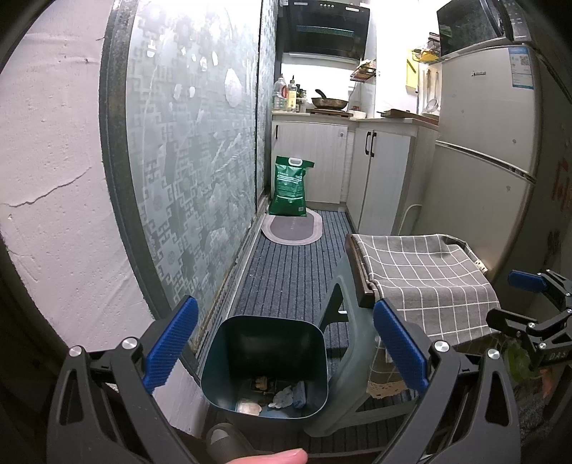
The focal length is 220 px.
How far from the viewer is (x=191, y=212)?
476 mm

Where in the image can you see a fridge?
[490, 171]

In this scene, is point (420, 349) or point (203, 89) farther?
point (203, 89)

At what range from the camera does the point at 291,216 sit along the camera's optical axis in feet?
5.167

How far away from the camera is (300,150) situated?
1.485 meters

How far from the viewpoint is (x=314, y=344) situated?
0.445 metres

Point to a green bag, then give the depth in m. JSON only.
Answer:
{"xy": [290, 187], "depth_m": 1.513}

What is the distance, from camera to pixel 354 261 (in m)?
0.354

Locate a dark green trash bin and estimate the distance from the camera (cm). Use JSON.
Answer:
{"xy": [266, 361], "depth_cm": 51.0}

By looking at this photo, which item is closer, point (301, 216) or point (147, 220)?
point (147, 220)

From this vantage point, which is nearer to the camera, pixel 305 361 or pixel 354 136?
pixel 305 361

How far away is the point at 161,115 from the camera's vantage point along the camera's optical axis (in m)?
0.295

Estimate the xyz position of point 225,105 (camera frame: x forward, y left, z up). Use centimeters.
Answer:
(57.7, 18.1, 40.7)

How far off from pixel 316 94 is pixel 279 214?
1.168 metres

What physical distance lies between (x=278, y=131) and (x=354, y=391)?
1529mm

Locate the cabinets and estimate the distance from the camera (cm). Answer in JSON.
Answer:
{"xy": [343, 168], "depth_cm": 152.0}

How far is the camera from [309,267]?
1.077m

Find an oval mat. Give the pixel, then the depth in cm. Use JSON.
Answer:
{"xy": [292, 228], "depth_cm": 140.9}

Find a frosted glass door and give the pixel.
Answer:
(193, 171)

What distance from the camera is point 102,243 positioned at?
17.6 centimetres

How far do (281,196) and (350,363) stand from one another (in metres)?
1.323

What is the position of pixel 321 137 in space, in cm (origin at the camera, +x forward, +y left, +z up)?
(142.6, -26.8, 69.7)

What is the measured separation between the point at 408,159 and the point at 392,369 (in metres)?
0.667
